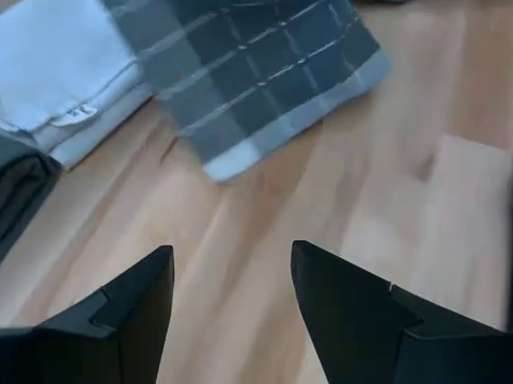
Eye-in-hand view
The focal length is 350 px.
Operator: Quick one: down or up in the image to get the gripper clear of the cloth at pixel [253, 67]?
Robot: Down
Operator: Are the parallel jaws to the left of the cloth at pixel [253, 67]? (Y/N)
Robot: Y
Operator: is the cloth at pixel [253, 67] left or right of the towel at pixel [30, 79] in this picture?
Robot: Right
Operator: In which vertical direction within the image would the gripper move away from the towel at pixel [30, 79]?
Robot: Down
